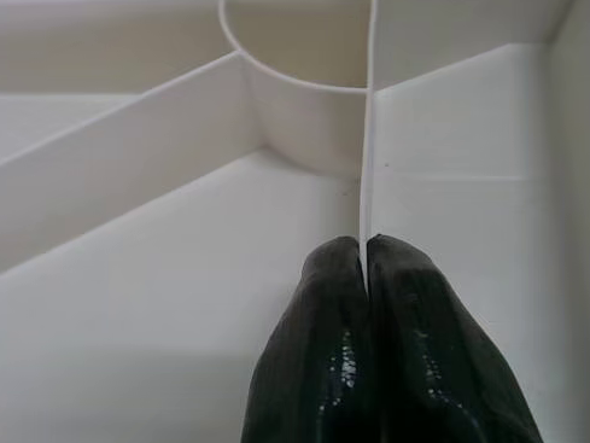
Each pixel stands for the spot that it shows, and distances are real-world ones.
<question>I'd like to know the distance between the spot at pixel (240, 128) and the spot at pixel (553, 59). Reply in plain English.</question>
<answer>Roughly 10 centimetres in a straight line.</answer>
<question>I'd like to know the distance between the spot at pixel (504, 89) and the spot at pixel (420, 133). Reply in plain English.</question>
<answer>Roughly 3 centimetres in a straight line.</answer>
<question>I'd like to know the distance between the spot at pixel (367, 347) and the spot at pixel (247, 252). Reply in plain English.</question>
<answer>Roughly 8 centimetres in a straight line.</answer>
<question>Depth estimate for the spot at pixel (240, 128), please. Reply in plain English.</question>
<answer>It's 15 centimetres away.</answer>
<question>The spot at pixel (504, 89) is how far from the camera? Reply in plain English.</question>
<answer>14 centimetres.</answer>
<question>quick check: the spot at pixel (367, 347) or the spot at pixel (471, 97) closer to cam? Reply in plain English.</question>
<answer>The spot at pixel (367, 347) is nearer.</answer>
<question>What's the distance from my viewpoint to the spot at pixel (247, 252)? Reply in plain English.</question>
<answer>I'd estimate 14 centimetres.</answer>
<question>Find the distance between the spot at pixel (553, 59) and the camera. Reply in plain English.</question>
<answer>Its depth is about 15 centimetres.</answer>
